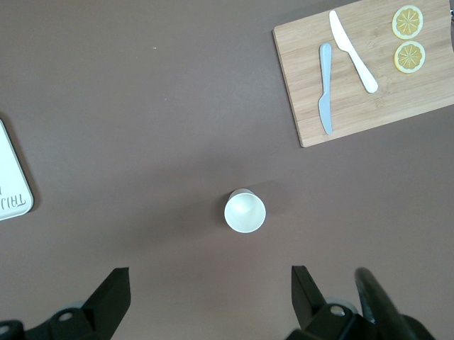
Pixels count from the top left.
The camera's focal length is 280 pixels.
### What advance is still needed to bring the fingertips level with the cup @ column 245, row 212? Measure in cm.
40.1

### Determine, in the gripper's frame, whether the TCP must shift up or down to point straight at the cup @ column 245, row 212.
down

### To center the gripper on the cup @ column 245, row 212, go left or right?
right

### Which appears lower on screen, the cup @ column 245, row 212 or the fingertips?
the fingertips

